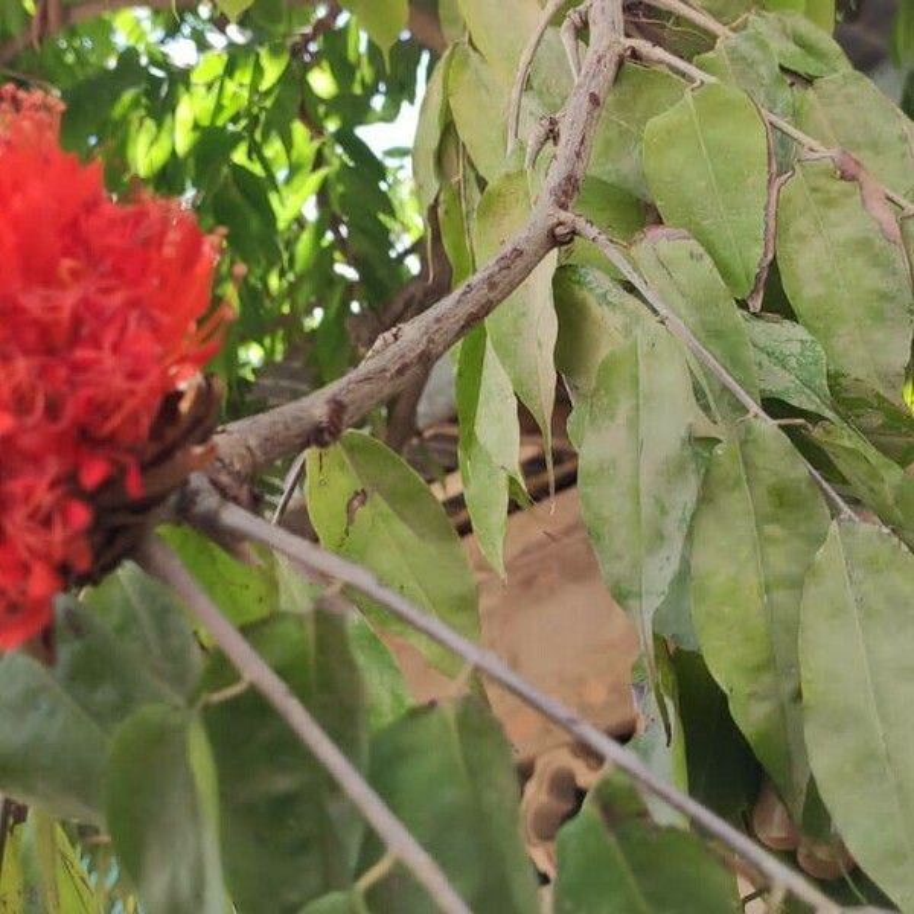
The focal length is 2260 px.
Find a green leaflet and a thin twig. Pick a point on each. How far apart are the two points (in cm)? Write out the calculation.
Green leaflet: at (759, 590), depth ≈ 77.8 cm
Thin twig: at (695, 345), depth ≈ 80.7 cm
Gap across the image ≈ 8.8 cm
Depth gap = 80.7 - 77.8 = 2.9 cm
Straight-line distance = √(gap across the image² + depth gap²) = √(8.8² + 2.9²) = 9.3 cm
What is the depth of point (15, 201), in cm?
61.2
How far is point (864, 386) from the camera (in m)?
0.889
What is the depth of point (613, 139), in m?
0.960
